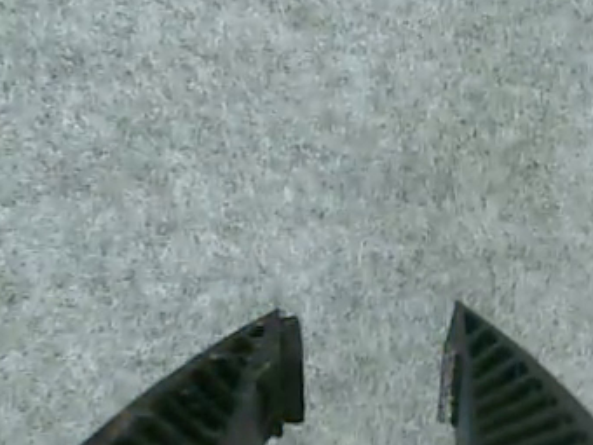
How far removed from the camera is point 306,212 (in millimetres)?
240

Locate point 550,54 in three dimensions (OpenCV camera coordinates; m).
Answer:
(0.086, -0.057, 0.265)

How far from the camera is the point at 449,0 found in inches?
10.22

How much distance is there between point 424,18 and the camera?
0.257 metres

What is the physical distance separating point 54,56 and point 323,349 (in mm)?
115

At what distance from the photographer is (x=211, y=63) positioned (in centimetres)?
24.0

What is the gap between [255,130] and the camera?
24.0 centimetres

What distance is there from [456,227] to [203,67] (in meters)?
0.092

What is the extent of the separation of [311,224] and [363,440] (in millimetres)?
67

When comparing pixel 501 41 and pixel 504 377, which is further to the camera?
pixel 501 41

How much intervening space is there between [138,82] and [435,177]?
95 mm

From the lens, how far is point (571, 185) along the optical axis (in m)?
0.259

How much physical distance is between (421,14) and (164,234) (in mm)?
109

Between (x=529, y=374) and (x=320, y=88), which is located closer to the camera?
(x=529, y=374)

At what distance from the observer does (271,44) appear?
0.245 m

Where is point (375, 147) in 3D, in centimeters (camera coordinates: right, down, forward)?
(2.5, -2.4, 24.7)

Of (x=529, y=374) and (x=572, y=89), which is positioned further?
(x=572, y=89)

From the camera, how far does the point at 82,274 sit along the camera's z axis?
22.5 centimetres

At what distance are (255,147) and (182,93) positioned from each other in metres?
0.027

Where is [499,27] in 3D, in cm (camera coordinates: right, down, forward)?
(6.8, -6.5, 26.2)

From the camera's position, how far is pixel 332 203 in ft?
0.793
